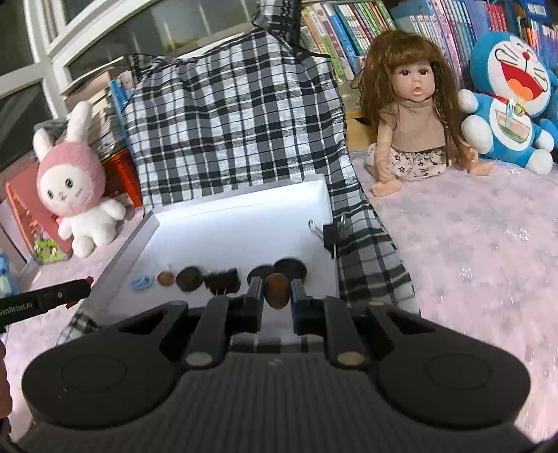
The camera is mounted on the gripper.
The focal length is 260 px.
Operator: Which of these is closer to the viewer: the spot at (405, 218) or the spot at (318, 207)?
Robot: spot at (405, 218)
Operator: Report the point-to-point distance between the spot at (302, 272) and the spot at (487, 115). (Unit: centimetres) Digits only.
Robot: 37.9
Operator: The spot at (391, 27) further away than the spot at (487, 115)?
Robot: Yes.
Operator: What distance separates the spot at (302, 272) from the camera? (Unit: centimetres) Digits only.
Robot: 25.1
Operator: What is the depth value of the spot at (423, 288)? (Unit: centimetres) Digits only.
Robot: 20.9
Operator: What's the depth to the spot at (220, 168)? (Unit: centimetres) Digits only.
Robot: 42.9
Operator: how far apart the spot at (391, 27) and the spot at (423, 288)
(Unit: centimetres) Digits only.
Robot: 47.1
